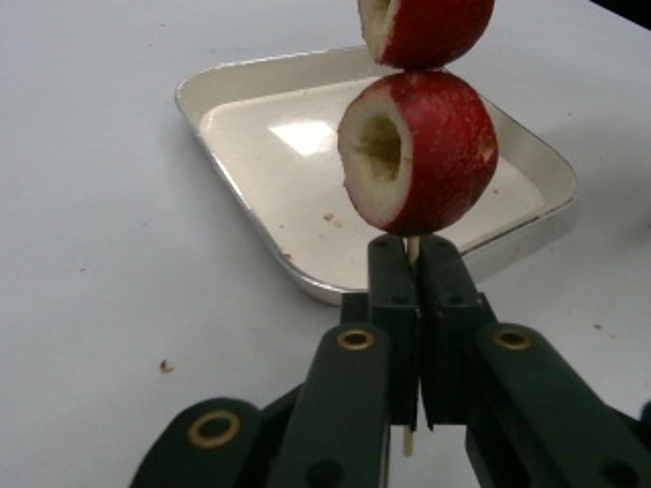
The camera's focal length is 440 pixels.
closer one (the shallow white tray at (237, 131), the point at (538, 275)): The point at (538, 275).
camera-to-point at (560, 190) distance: 199mm.
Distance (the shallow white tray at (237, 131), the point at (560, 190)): 156mm.
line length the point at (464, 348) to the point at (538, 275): 125mm.
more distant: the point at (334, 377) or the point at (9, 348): The point at (9, 348).
